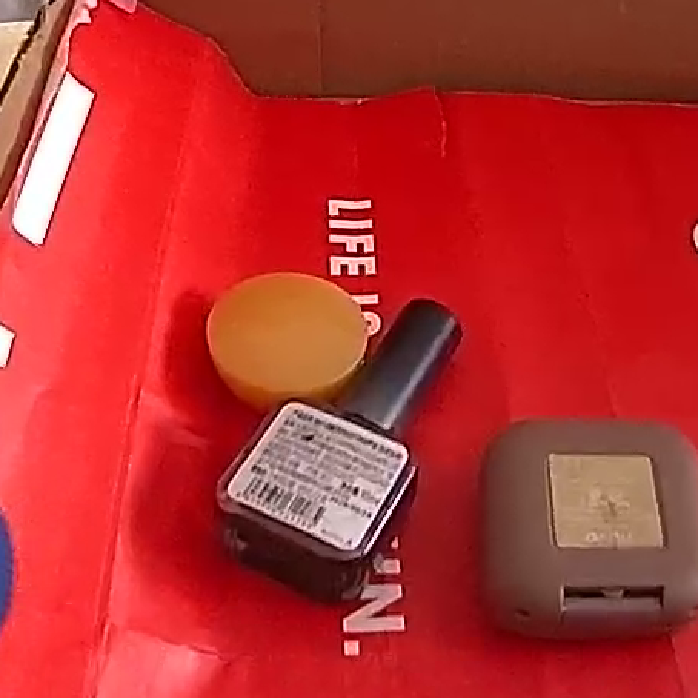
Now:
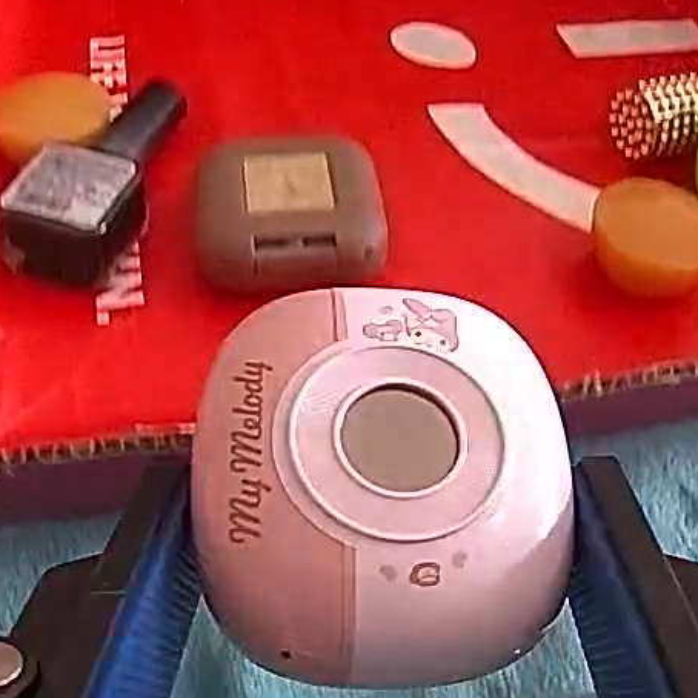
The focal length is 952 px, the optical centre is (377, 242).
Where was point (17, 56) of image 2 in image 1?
[237, 222]
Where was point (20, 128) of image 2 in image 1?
[251, 367]
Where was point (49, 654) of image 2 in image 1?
on the gripper
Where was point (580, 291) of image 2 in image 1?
out of view
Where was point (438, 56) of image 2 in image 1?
out of view
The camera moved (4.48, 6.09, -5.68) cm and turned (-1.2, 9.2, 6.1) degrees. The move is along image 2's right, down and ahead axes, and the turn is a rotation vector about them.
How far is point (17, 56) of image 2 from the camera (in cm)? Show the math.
Same point in image 1: (237, 222)
Lens distortion: too large to triangulate
Depth ≈ 31.5 cm
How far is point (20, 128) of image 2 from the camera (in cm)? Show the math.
Same point in image 1: (251, 367)
Lens distortion: too large to triangulate
Depth ≈ 26.2 cm
